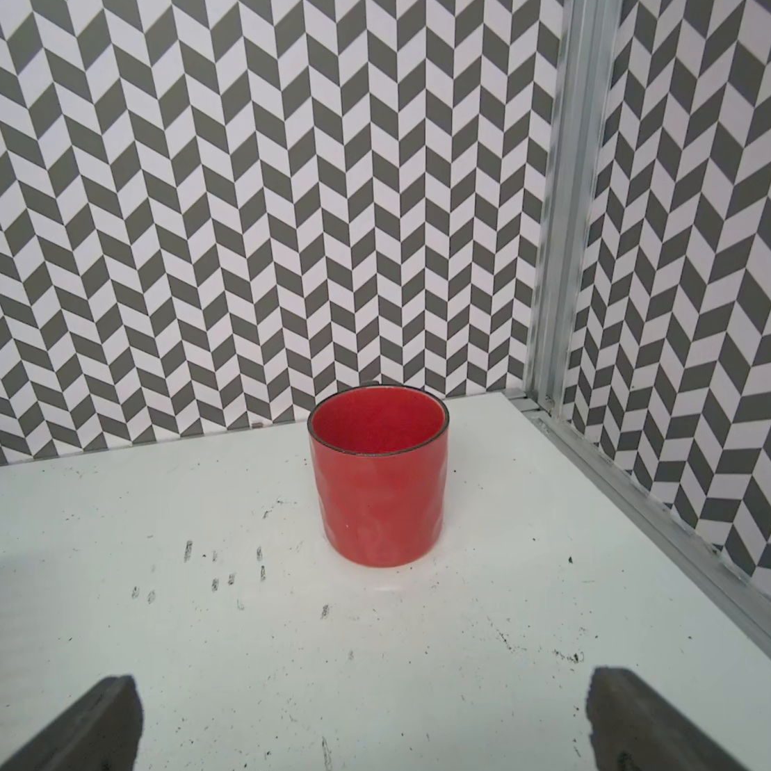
Operator: Distance between end-effector fingertips and the red mug?
Robot: 0.173 m
